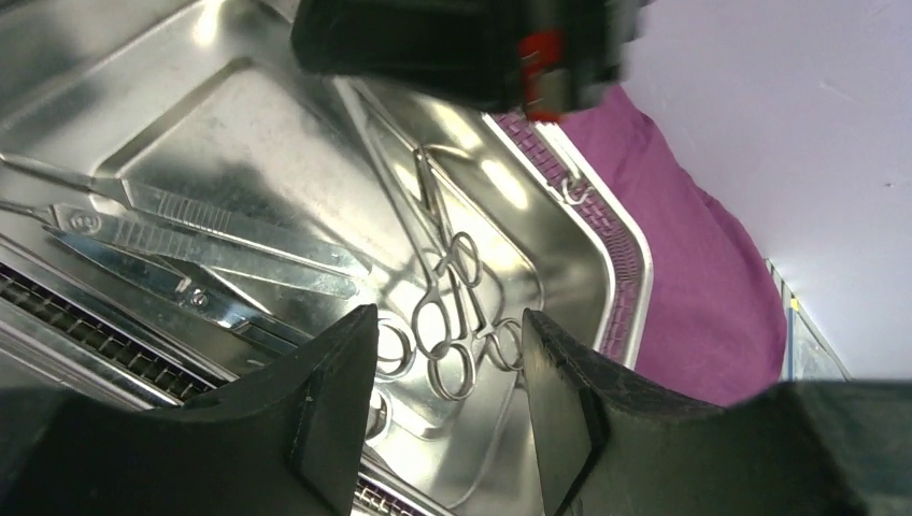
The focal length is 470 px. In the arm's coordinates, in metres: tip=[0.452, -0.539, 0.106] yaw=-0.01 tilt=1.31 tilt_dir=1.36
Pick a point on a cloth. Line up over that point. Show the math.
Cloth: at (713, 333)
Spot straight below the gripper: (358, 347)
Offset right in the picture ≈ 0.351 m
Offset up in the picture ≈ 0.054 m
Picture right, in the arm's axes = (cos(yaw), sin(yaw)) = (cos(-0.01), sin(-0.01)) = (1.000, -0.010)
Picture up, in the arm's axes = (-sin(yaw), cos(yaw)) = (0.010, 1.000)
Move = offset right × picture right + offset up × picture up = 0.351 × (1.000, -0.010) + 0.054 × (0.010, 1.000) = (0.352, 0.050) m
New position = tip + move = (0.452, -0.539) + (0.352, 0.050) = (0.804, -0.489) m
Length of the move = √(0.352² + 0.050²) = 0.356 m
Lined up already (within 0.02 m)? 0.356 ≥ 0.02, so no
